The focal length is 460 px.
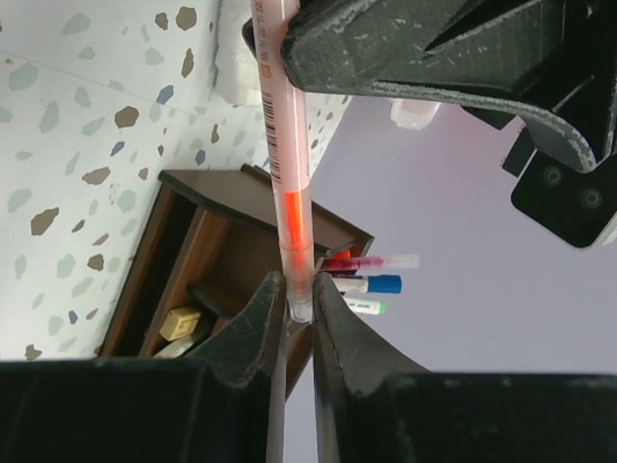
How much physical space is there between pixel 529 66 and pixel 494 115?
0.047 meters

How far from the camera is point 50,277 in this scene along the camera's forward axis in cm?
28.8

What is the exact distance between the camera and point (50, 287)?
29.3cm

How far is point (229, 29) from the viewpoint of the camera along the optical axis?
0.292m

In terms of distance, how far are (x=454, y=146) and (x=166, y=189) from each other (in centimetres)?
42.5

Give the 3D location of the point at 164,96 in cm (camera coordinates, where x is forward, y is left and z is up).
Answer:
(29.4, 9.4, 8.8)

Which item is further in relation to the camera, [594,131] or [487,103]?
[594,131]

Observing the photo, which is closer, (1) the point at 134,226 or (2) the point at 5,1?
(2) the point at 5,1

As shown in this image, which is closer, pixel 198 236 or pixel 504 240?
pixel 198 236

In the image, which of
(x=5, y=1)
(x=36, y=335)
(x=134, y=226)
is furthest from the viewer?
(x=134, y=226)

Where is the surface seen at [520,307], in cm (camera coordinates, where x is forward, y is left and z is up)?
(60.5, -28.0, -10.0)

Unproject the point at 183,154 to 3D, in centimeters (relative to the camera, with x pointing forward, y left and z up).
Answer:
(34.7, 9.6, 5.9)

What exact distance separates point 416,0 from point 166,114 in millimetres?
243

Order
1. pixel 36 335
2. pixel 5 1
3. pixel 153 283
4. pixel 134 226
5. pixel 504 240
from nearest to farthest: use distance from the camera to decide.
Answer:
1. pixel 5 1
2. pixel 36 335
3. pixel 134 226
4. pixel 153 283
5. pixel 504 240

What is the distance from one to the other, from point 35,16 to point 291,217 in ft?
0.542

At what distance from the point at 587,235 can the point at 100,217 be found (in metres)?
0.278

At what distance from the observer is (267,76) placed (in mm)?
96

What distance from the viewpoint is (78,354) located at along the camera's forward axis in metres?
0.362

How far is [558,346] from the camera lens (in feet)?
1.936

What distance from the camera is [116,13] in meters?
0.229

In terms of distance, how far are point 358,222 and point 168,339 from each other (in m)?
0.371

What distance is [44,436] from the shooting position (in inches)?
1.22

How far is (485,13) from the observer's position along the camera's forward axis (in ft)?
0.344
